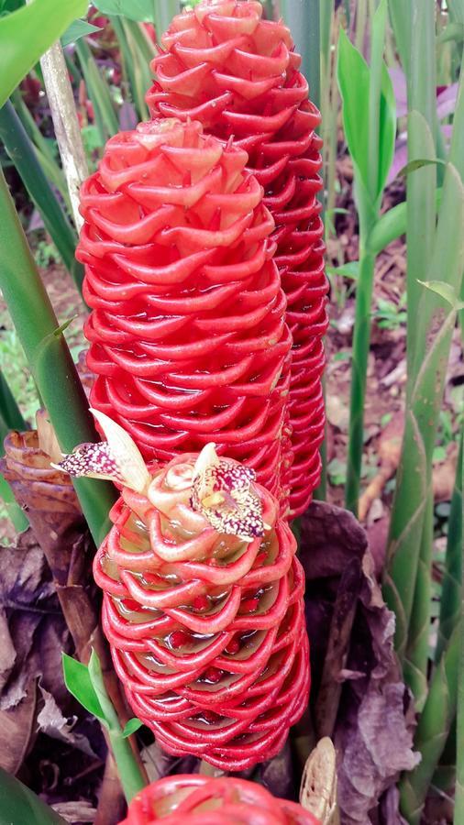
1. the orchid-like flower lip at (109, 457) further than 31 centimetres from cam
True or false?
True.
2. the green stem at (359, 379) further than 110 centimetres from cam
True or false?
False.
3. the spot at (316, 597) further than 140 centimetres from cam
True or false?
False.
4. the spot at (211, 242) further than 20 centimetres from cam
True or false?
True.
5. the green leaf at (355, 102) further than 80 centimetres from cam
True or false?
False.
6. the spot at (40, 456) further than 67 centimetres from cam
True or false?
False.
